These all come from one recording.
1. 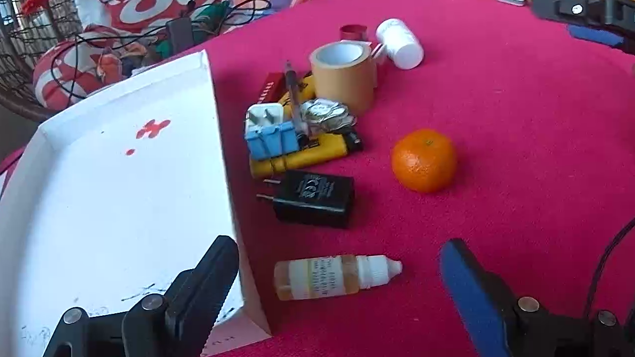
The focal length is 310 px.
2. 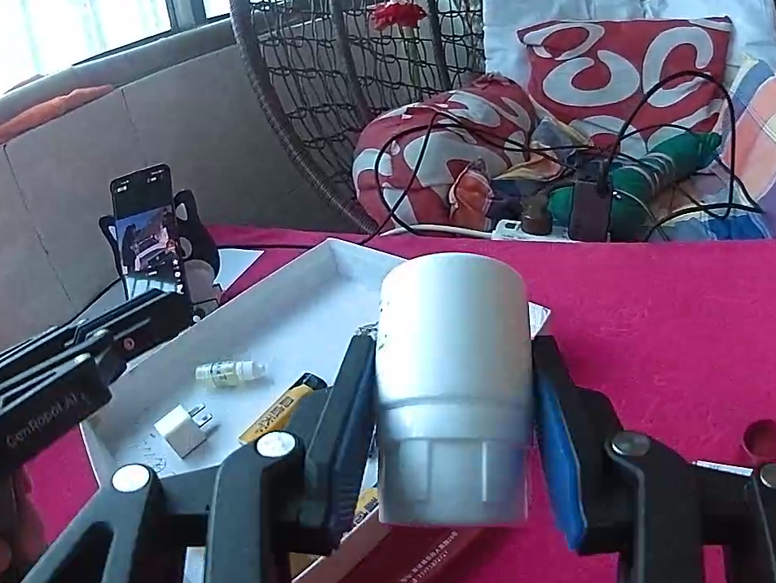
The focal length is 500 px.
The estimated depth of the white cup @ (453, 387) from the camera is 9 centimetres.
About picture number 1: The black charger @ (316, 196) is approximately 3 centimetres in width.
